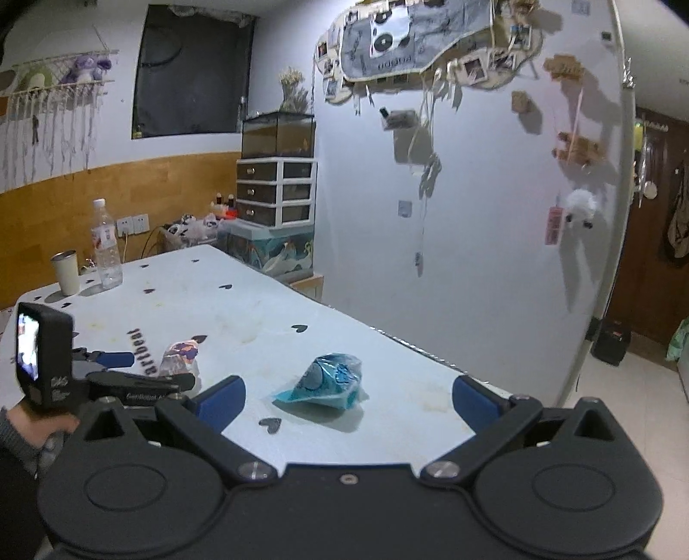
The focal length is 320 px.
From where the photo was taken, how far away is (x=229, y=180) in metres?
1.54

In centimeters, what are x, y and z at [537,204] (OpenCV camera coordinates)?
(49.3, -25.4, 72.8)

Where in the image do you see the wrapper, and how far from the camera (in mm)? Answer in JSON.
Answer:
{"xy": [181, 357], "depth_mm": 350}

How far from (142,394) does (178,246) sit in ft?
3.79

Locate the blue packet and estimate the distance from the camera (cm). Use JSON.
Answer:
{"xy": [327, 381], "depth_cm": 34.1}

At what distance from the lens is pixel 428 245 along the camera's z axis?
1.02 meters

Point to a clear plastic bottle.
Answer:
(106, 245)

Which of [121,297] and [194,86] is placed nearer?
[121,297]

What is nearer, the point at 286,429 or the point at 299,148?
the point at 286,429

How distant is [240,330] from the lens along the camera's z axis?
0.52m

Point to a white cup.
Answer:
(67, 272)

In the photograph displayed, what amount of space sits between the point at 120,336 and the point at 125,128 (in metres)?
1.22

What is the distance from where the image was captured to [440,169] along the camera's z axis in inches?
35.75

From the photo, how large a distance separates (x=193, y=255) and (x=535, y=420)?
1.00m

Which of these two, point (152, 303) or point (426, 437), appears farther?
point (152, 303)

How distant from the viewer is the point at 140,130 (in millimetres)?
1124

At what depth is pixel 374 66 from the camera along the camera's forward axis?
3.013 ft

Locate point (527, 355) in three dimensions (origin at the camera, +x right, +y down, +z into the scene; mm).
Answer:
(528, 169, 858)

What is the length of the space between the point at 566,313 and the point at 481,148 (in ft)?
1.71

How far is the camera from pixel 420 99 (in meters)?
0.87

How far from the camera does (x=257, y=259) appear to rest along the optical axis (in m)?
1.25
